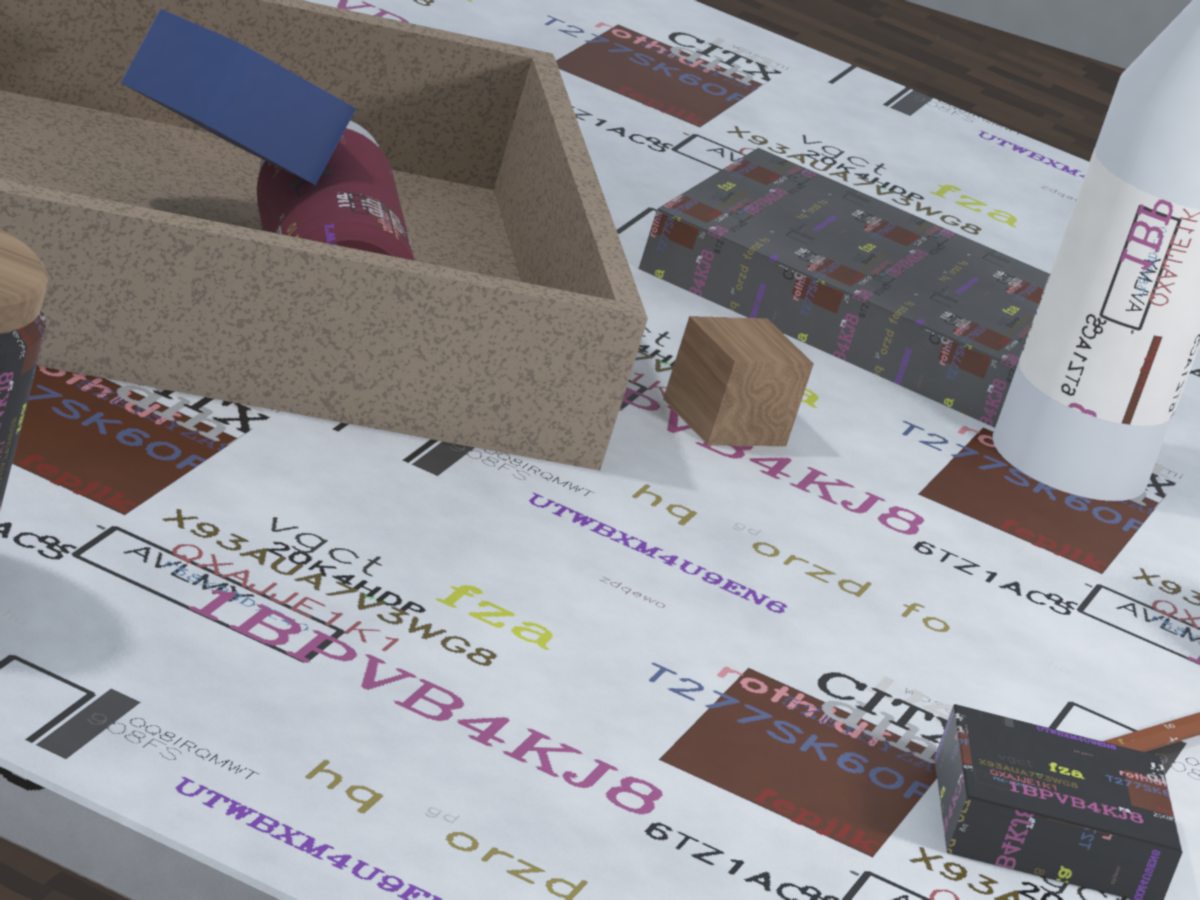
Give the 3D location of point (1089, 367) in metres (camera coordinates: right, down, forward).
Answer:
(0.224, -0.038, 1.949)

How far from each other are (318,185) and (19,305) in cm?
37.4

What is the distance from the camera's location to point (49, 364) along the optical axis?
179.1cm

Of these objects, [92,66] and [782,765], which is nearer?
[782,765]

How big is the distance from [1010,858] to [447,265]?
1.629ft

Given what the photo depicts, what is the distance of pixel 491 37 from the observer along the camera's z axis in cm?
230.5

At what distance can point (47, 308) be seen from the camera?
5.838ft

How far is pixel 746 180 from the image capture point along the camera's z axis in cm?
212.5

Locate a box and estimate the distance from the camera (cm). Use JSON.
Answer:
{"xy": [1056, 805], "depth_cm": 163.5}

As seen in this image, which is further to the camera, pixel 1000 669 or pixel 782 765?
pixel 1000 669

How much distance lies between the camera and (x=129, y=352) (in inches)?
70.64

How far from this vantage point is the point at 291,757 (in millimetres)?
1560

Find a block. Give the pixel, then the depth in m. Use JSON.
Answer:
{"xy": [737, 381], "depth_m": 1.898}

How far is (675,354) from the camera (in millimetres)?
1990

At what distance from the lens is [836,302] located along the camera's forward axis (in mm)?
2033

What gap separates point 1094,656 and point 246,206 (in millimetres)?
461

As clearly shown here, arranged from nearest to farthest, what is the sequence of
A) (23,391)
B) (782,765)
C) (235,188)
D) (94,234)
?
(23,391) → (782,765) → (94,234) → (235,188)

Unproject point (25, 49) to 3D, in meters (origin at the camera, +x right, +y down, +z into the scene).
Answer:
(-0.274, -0.191, 2.031)

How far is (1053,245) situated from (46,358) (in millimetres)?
671
